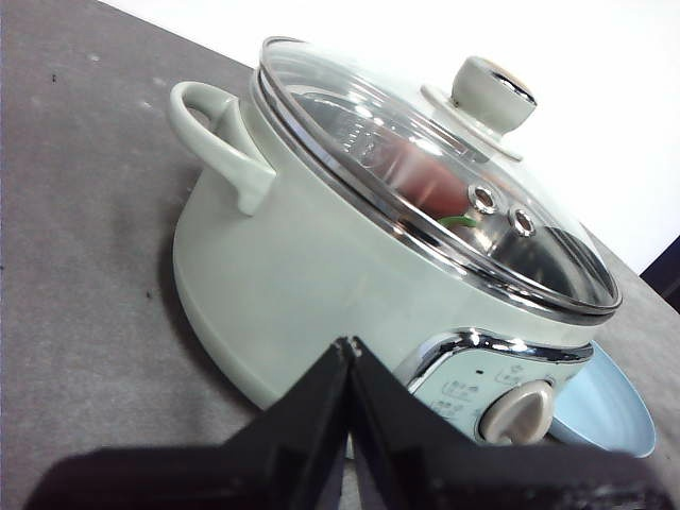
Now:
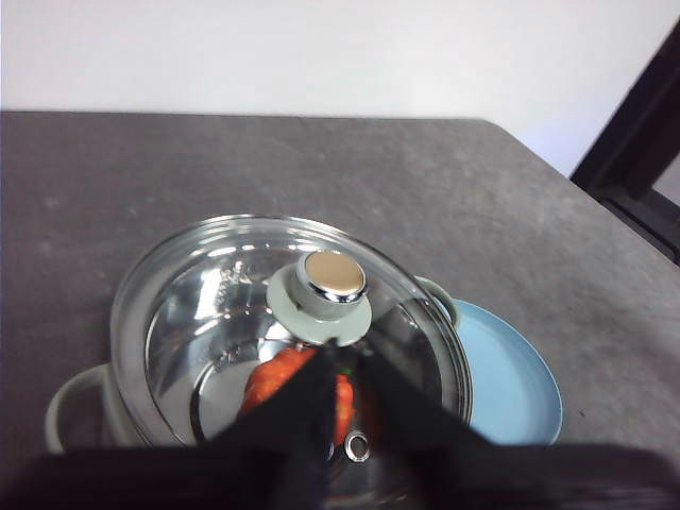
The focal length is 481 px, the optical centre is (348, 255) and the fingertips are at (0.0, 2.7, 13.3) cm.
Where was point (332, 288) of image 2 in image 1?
[509, 81]
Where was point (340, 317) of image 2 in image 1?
[506, 125]
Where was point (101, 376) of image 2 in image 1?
[228, 103]
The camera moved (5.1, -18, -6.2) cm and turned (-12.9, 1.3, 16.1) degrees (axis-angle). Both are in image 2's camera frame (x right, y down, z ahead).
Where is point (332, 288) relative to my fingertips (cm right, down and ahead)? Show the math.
Match in image 1: (509, 81)
Lens distortion: small
Corrected for the turn = (509, 81) rotated by (12.9, -1.3, -16.1) degrees = (440, -95)
Shift in y = -95 − 288 = -383 px
Pixels from centre = -95 − 255 = -350 px
Depth = (focal length × move down − pixels from centre × move ahead) ÷ shift = (481 × (-18) − (-350) × (-6.2)) ÷ (-383) = (-8658 − 2170) ÷ (-383) = -10828 ÷ (-383) = 28.3 cm
Right of the camera = (x − centre x) × depth ÷ focal length = (332 − 348) × 28.3 ÷ 481 = -0.9 cm
Down from the camera = (y − centre y) × depth ÷ focal length = (288 − 255) × 28.3 ÷ 481 = 1.9 cm
Offset = (right, down, depth) − fingertips = (-0.9, 1.9, 28.3) − (0.0, 2.7, 13.3) = (-0.9, -0.8, 15.0) cm
Between the fingers? no
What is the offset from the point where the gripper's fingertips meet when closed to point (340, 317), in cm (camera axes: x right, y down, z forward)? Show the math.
Match in image 1: (506, 125)
Lens distortion: small
Corrected for the turn = (506, 125) rotated by (12.9, -1.3, -16.1) degrees = (447, -41)
Shift in y = -41 − 317 = -358 px
Pixels from centre = -41 − 255 = -296 px
Depth = (focal length × move down − pixels from centre × move ahead) ÷ shift = (481 × (-18) − (-296) × (-6.2)) ÷ (-358) = (-8658 − 1835.2) ÷ (-358) = -10493.2 ÷ (-358) = 29.3 cm
Right of the camera = (x − centre x) × depth ÷ focal length = (340 − 348) × 29.3 ÷ 481 = -0.5 cm
Down from the camera = (y − centre y) × depth ÷ focal length = (317 − 255) × 29.3 ÷ 481 = 3.8 cm
Offset = (right, down, depth) − fingertips = (-0.5, 3.8, 29.3) − (0.0, 2.7, 13.3) = (-0.5, 1.1, 16.0) cm
Between the fingers? no
